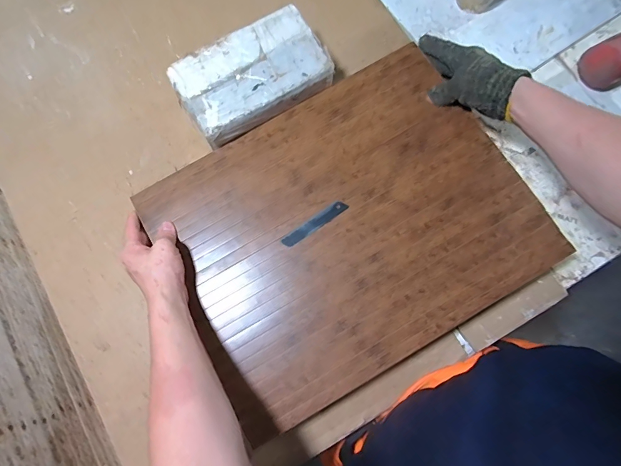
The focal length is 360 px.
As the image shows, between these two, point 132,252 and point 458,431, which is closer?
point 458,431

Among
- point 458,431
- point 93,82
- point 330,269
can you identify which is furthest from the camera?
point 93,82

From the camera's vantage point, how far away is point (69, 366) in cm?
47.4

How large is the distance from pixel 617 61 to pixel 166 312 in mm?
711

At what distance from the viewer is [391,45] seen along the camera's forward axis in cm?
59.5

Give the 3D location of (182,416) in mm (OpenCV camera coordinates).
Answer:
(-110, 158, 309)

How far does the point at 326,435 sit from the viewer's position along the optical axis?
48.4 cm

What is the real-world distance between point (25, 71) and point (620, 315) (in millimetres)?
1786

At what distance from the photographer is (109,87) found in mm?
570

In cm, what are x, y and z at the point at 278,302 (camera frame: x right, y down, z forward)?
(-4.1, 8.8, 46.0)

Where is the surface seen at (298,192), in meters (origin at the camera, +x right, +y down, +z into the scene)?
(-0.017, -0.055, 0.489)

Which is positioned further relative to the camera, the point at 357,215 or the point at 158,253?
the point at 357,215

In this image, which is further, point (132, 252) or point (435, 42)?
point (435, 42)

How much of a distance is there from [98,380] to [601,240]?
739mm

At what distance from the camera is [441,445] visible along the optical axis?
1.055 ft

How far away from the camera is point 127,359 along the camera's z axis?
1.617 ft

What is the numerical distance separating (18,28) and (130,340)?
564mm

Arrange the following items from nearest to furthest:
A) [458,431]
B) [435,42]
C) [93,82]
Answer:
[458,431]
[435,42]
[93,82]

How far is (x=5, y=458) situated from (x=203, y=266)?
0.264 meters

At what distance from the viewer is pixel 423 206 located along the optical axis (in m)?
0.485

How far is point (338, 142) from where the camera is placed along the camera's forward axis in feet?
1.658

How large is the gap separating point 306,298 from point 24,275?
0.398 meters

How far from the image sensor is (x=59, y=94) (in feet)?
1.858
